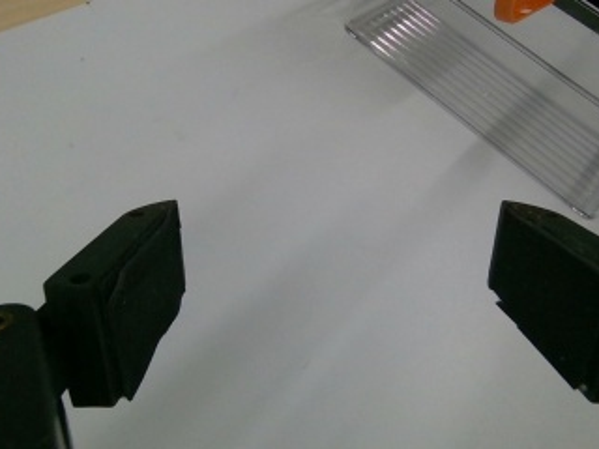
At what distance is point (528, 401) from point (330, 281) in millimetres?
127

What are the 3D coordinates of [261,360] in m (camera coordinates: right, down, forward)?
(-0.019, 0.069, 0.206)

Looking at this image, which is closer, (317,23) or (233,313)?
(233,313)

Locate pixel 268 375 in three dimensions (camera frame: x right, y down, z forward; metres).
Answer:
(-0.015, 0.075, 0.203)

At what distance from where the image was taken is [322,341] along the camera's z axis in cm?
21.6

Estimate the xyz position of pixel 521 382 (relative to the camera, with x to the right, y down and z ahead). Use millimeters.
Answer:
(125, 89, 223)

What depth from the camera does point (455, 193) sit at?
280 mm

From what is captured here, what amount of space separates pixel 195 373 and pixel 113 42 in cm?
24.0

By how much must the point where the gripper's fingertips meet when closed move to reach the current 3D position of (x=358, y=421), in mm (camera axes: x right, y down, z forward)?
(15, 91, 87)

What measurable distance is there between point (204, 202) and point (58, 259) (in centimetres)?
8.1

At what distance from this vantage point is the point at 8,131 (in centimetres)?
24.4

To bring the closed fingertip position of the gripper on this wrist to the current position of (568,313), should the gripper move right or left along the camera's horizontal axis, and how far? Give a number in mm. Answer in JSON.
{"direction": "right", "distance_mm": 38}

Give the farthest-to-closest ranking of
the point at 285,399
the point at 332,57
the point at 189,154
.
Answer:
the point at 332,57 → the point at 189,154 → the point at 285,399

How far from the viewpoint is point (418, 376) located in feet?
0.705

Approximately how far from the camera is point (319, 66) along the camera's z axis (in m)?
0.318

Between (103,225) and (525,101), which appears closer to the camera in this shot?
(103,225)

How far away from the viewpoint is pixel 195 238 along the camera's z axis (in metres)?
0.232

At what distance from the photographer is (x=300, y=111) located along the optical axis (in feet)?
0.958

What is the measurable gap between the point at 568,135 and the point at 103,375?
37.6cm

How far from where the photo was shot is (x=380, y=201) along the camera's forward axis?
0.873 feet

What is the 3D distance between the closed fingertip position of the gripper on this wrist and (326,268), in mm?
126

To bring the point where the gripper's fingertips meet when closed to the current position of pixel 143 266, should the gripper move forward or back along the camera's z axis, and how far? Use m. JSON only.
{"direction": "back", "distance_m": 0.035}

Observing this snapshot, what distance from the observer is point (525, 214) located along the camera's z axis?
0.290ft

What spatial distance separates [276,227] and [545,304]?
17.5 centimetres

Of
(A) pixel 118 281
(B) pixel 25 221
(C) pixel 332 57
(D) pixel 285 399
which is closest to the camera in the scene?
(A) pixel 118 281

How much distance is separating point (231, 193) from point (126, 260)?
17.8 cm

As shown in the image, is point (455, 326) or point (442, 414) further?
point (455, 326)
